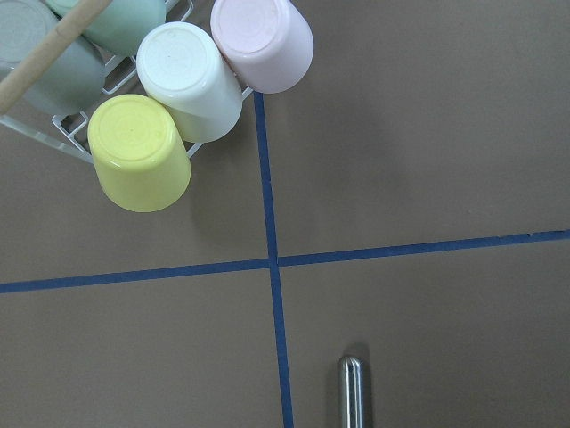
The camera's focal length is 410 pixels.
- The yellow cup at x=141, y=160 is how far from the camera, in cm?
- Around 28.0 cm.
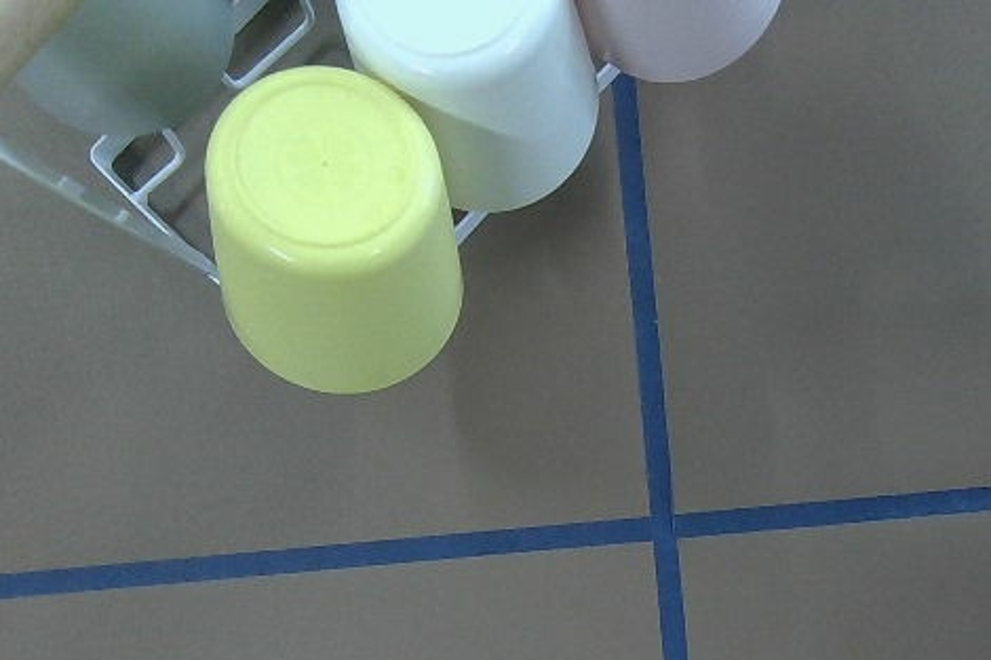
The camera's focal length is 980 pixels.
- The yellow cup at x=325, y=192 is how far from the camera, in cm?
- Around 24.4 cm.
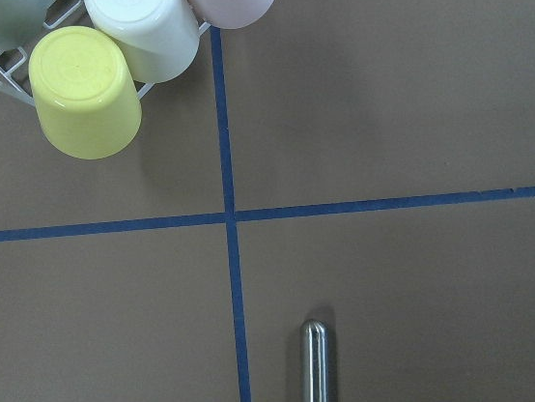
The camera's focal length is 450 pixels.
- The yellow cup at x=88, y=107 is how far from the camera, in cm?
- Around 27.3 cm.
